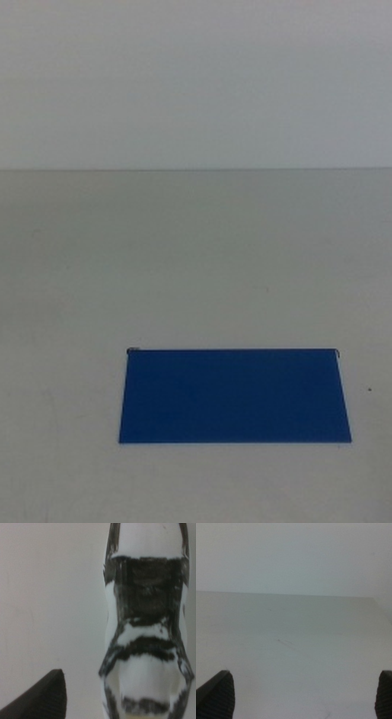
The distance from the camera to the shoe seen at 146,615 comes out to 129 mm.
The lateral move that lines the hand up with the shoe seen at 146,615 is 4 mm to the right.
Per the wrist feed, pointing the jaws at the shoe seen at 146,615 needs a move up.
